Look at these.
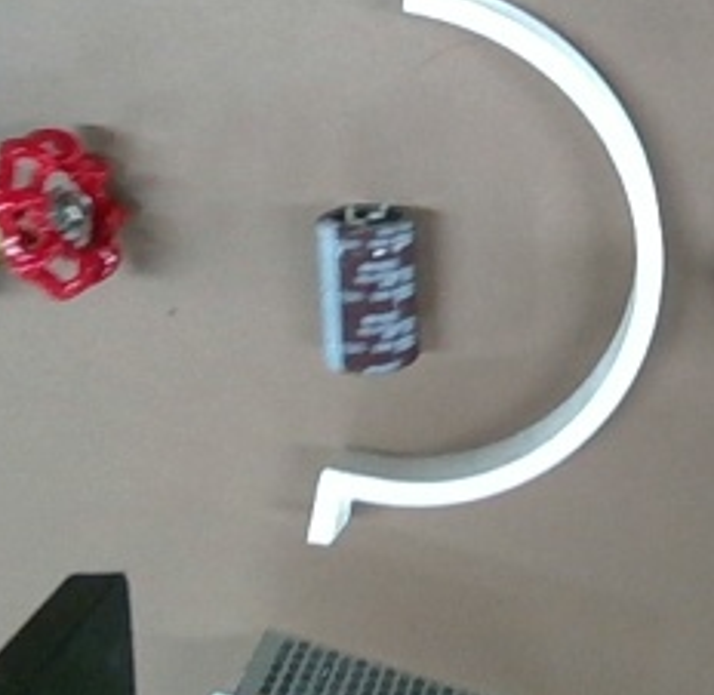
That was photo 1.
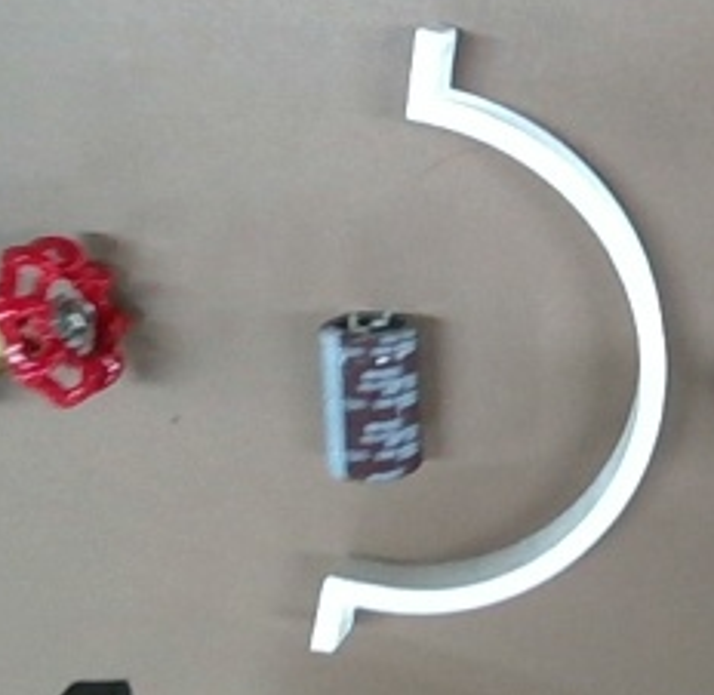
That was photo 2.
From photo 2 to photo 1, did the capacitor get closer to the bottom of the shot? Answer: no
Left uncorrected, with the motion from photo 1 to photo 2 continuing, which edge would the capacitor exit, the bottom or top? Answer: bottom
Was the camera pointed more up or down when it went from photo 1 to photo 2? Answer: up
